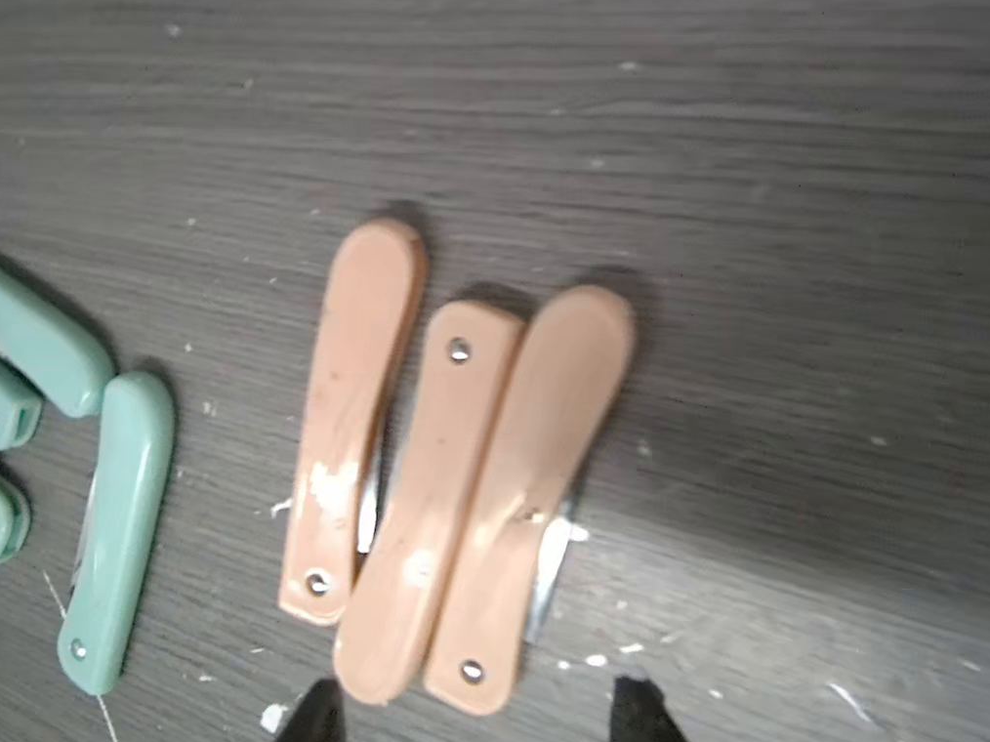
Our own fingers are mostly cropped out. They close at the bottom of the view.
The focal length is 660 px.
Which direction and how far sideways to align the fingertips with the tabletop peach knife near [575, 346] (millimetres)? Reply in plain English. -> To line the gripper up with the tabletop peach knife near [575, 346], it needs to move 15 millimetres right.
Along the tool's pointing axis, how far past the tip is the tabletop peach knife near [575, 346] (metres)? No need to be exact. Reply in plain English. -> Counting only the direction the gripper points, the tabletop peach knife near [575, 346] is ahead of the jaw tips by 0.06 metres.
